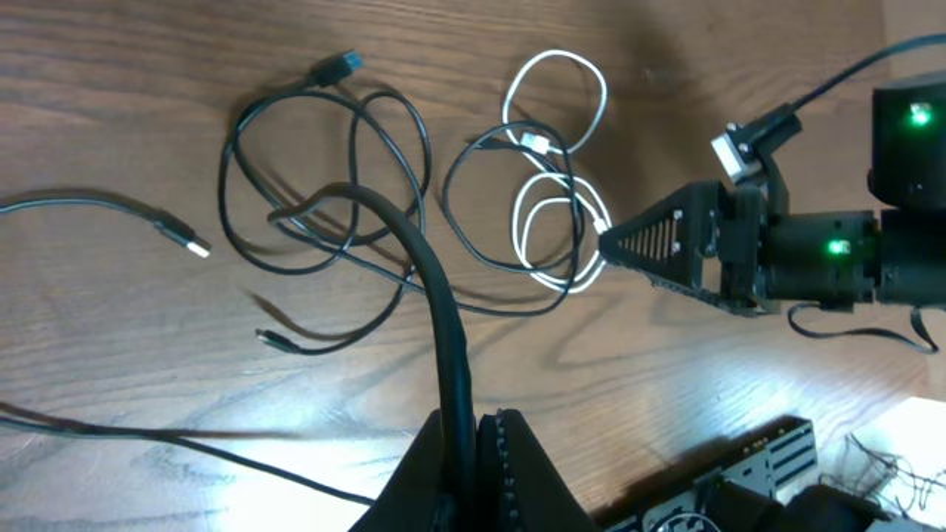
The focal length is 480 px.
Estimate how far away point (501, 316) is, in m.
0.419
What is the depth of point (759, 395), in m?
0.578
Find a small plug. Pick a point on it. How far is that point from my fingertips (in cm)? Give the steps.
Where the fingertips would meet: at (471, 436), depth ≈ 9.5 cm
Small plug: at (333, 68), depth ≈ 35.6 cm
Ahead = object depth − fingertip depth = 35.6 − 9.5 = 26.1 cm
Right of the fingertips ≈ -10.6 cm
Down from the fingertips ≈ -18.1 cm
Straight-line distance = √(ahead² + right² + down²) = √(26.1² + (-10.6)² + (-18.1)²) = 33.5 cm
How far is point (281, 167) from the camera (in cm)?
34.2
